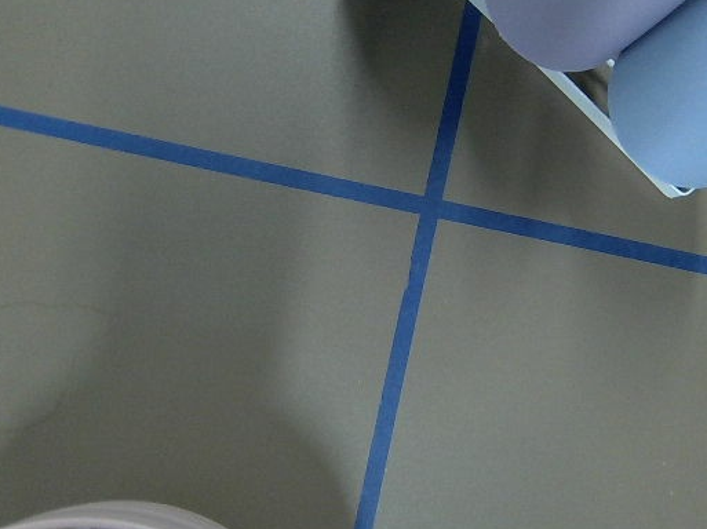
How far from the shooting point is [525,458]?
34.5 cm

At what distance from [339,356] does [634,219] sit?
0.178 metres

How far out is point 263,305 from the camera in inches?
13.59

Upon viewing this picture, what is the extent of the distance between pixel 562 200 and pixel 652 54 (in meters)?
0.104

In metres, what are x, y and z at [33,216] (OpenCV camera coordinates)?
(-0.168, -0.025, 0.346)

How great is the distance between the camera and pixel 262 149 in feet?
1.129

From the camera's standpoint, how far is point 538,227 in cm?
34.4

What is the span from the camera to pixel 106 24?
0.344 meters

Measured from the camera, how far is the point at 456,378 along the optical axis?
1.132ft

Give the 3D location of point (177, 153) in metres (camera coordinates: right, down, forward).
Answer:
(-0.093, -0.059, 0.345)

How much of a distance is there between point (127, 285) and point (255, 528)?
147 mm

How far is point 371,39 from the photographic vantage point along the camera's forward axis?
0.343 metres

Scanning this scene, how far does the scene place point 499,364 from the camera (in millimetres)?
345

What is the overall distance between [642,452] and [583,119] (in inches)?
7.38

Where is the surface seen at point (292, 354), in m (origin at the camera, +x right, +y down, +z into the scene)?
(-0.033, 0.049, 0.345)

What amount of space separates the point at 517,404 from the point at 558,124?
0.155 meters

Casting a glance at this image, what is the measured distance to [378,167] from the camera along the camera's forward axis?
344 mm

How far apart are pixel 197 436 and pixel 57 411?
75mm
